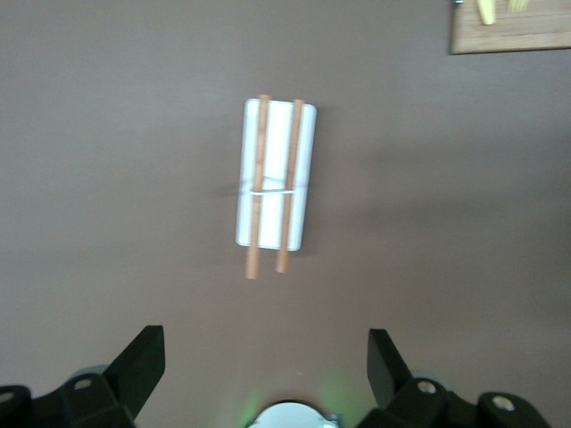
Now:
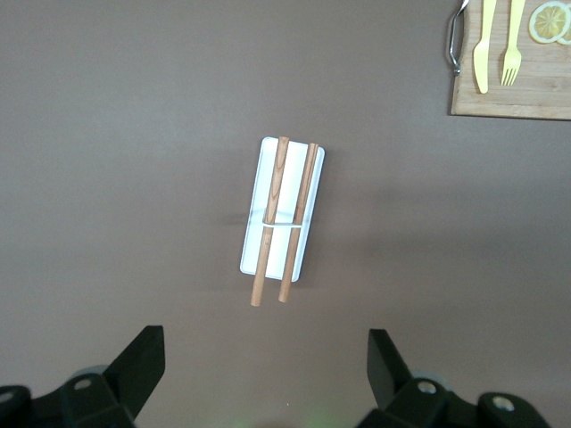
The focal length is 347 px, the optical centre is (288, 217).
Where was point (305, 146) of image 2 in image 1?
[290, 104]
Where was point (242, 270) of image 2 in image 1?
[238, 242]
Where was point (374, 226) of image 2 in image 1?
[375, 185]
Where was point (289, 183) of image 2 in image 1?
[280, 147]
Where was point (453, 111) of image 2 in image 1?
[455, 50]
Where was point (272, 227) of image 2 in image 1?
[261, 195]
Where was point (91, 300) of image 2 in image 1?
[92, 285]
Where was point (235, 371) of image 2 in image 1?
[244, 344]
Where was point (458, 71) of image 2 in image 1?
[458, 2]
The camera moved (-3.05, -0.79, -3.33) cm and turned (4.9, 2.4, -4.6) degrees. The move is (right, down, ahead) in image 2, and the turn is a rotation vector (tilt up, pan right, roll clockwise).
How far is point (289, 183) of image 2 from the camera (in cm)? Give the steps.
In image 1: (280, 147)
Lens distortion: small
Corrected for the turn = (280, 147) rotated by (-4.9, -2.4, 4.6) degrees = (270, 176)
Disparity in x = 270 − 289 = -19 px
Pixels from centre = 270 − 288 = -18 px
Depth = (focal length × move right − pixels from centre × move ahead) / disparity = (347 × (-3.05) − (-18) × (-3.33)) / (-19) = (-1058.35 − 59.94) / (-19) = -1118.29 / (-19) = 58.9 cm
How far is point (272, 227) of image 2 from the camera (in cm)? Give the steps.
In image 1: (261, 195)
Lens distortion: small
Corrected for the turn = (261, 195) rotated by (-4.9, -2.4, 4.6) degrees = (247, 222)
Disparity in x = 247 − 272 = -25 px
Pixels from centre = 247 − 288 = -41 px
Depth = (focal length × move right − pixels from centre × move ahead) / disparity = (347 × (-3.05) − (-41) × (-3.33)) / (-25) = (-1058.35 − 136.53) / (-25) = -1194.88 / (-25) = 47.8 cm
